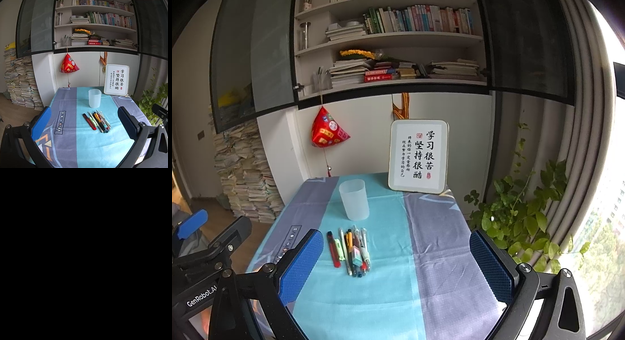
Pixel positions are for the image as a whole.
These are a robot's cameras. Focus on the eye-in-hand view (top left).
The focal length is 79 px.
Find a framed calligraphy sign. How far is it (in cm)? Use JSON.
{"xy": [116, 80], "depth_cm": 57.6}
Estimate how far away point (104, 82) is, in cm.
93.5
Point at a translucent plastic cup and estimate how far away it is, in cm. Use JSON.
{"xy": [94, 98], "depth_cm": 43.5}
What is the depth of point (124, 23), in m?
0.746
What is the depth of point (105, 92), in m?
0.596
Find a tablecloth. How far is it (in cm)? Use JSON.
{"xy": [72, 146], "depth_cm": 24.2}
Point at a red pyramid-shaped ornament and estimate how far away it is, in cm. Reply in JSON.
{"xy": [69, 66], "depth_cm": 71.2}
